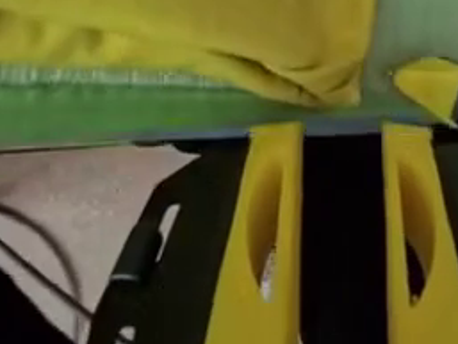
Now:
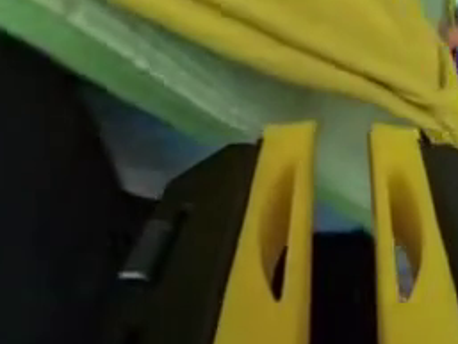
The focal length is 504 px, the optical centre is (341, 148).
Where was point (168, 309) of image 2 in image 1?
on the gripper
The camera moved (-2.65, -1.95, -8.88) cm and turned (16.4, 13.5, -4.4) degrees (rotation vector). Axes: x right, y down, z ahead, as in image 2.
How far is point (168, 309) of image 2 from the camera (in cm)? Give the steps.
Match in image 1: it moves with the camera, so can't triangulate
Depth: about 7.7 cm
